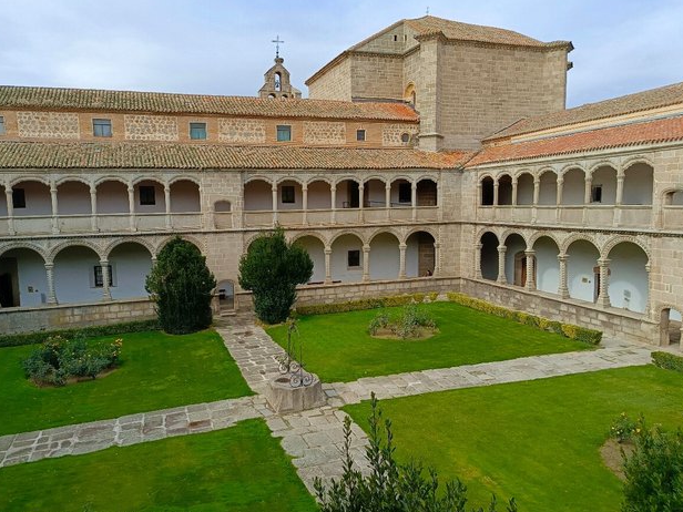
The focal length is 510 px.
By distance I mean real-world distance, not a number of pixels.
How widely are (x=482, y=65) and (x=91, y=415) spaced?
2689 cm

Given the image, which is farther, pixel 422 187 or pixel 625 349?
pixel 422 187

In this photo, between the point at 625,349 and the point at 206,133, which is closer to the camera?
the point at 625,349

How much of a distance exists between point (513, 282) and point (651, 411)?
15.4 m

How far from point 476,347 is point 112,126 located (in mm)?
19524

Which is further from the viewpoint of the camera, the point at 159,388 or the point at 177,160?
the point at 177,160

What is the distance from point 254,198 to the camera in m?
26.2

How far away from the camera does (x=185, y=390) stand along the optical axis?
14.3 metres

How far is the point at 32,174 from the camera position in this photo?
66.9 feet

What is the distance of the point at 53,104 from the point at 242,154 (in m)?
8.86

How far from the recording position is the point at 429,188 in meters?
29.3

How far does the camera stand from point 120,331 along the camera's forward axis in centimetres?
2086

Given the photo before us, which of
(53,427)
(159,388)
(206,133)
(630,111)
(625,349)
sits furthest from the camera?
(206,133)

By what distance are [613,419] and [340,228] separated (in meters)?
16.0

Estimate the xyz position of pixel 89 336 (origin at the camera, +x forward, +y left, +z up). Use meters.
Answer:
(20.20, 10.19, -3.24)

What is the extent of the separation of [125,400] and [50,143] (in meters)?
15.3

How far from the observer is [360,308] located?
24.8 metres

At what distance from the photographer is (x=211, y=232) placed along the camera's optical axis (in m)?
23.0

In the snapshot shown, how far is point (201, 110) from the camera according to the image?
84.6 feet

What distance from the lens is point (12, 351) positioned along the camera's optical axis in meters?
18.5

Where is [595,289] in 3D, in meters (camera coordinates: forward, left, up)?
(22.04, -10.79, -1.44)

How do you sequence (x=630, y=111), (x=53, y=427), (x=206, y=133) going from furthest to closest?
(x=206, y=133)
(x=630, y=111)
(x=53, y=427)

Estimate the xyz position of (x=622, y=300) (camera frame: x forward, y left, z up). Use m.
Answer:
(20.91, -11.30, -1.81)
